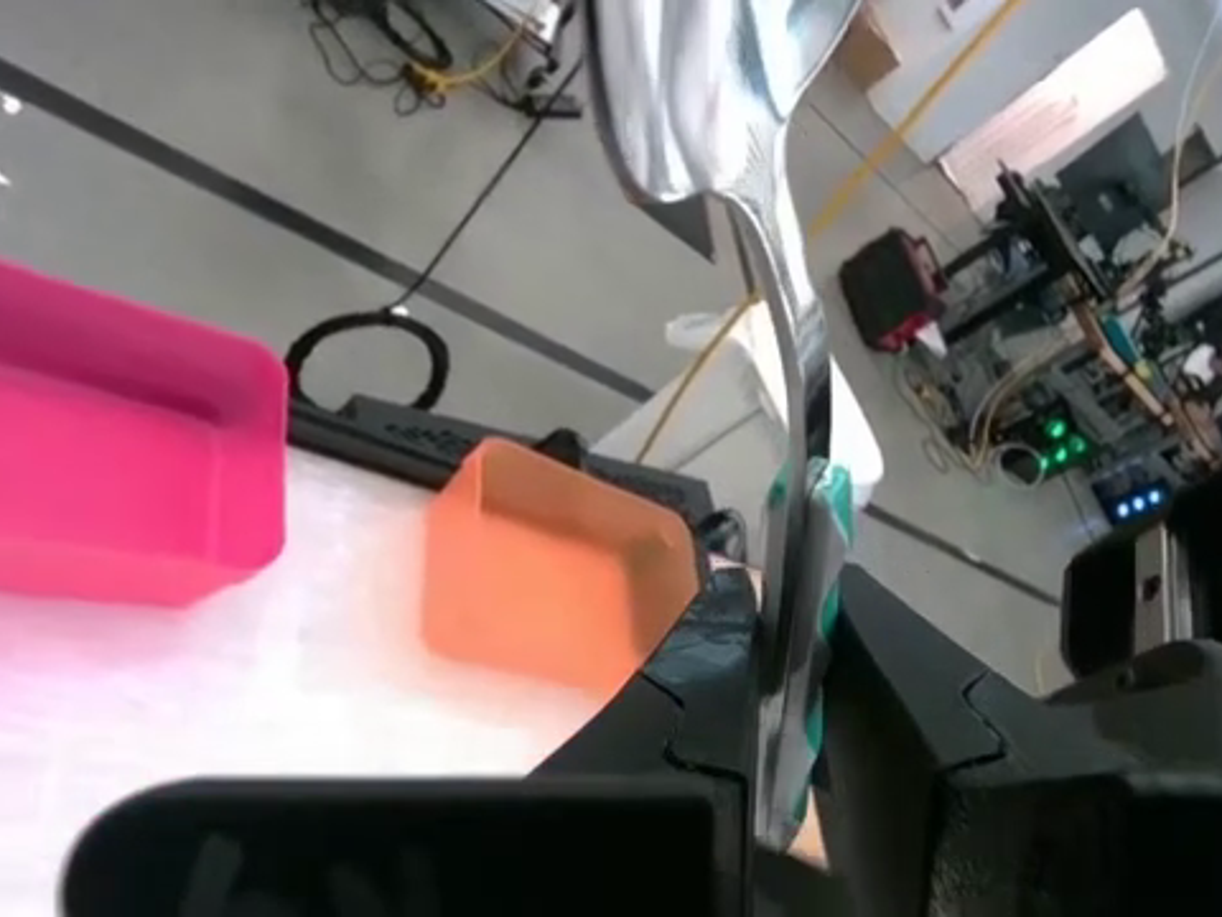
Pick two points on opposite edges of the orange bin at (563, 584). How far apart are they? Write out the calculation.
Physical span ≈ 14.2 cm
Opposite edges: (510, 671), (593, 480)
Span in pixels = √((593 − 510)² + (671 − 480)²) = 208 px
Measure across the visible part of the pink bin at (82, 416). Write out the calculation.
Physical span ≈ 13.4 cm
Opposite edges: (58, 594), (84, 292)
Span in pixels = √((84 − 58)² + (594 − 292)²) = 303 px
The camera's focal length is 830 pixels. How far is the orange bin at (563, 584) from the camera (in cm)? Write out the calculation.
Distance from the camera = focal length × physical span ÷ span in pixels = 830 × 14.2 ÷ 208 = 56.7 cm
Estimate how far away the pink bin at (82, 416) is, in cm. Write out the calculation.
Distance from the camera = focal length × physical span ÷ span in pixels = 830 × 13.4 ÷ 303 = 36.7 cm
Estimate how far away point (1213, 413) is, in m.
4.69
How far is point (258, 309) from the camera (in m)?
1.57
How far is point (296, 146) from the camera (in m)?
1.86
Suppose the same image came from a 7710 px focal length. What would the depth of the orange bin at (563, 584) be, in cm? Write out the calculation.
Distance from the camera = focal length × physical span ÷ span in pixels = 7710 × 14.2 ÷ 208 = 526.4 cm
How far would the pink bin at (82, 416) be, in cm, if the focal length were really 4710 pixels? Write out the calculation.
Distance from the camera = focal length × physical span ÷ span in pixels = 4710 × 13.4 ÷ 303 = 208.3 cm
